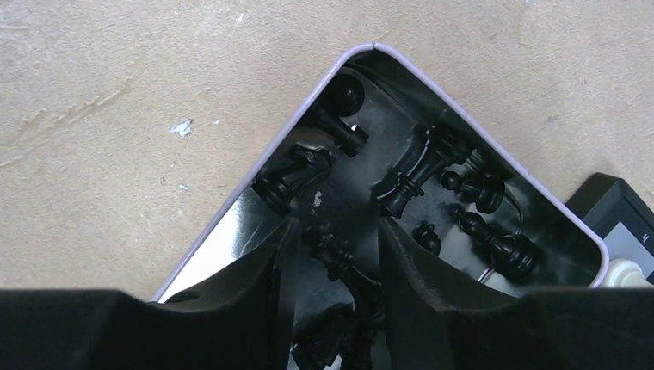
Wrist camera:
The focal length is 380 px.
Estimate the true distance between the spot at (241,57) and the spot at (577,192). ~160 mm
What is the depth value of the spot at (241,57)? ~142 mm
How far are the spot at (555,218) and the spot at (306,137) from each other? ~98 mm
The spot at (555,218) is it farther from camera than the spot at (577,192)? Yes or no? No
